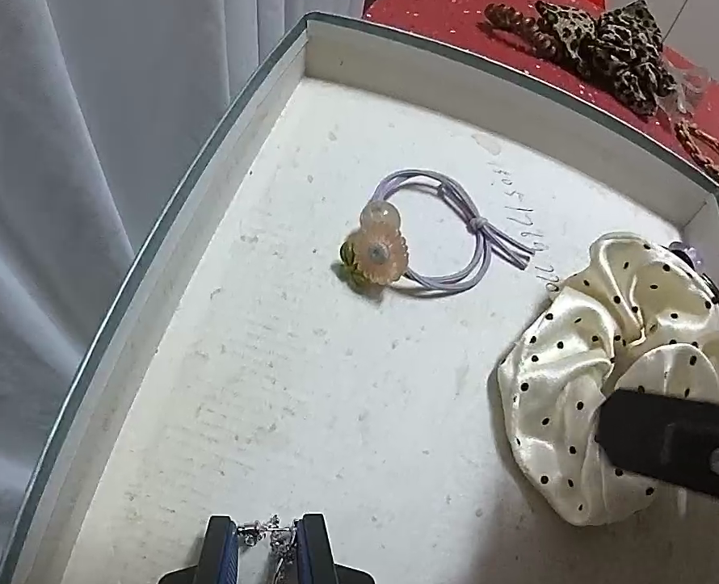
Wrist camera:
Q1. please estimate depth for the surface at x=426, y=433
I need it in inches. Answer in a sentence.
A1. Measured from the camera, the surface at x=426, y=433 is 5.5 inches away.

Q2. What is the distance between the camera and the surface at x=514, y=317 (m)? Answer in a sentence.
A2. The surface at x=514, y=317 lies at roughly 0.166 metres from the camera.

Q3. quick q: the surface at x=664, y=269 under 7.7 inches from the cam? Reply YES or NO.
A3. YES

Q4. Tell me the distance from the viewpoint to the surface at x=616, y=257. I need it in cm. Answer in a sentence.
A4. The surface at x=616, y=257 has a depth from the camera of 13.9 centimetres.

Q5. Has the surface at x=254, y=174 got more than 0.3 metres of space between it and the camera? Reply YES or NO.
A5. NO

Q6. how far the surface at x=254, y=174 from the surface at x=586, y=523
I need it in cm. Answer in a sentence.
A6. The straight-line distance between the surface at x=254, y=174 and the surface at x=586, y=523 is 16.1 centimetres.

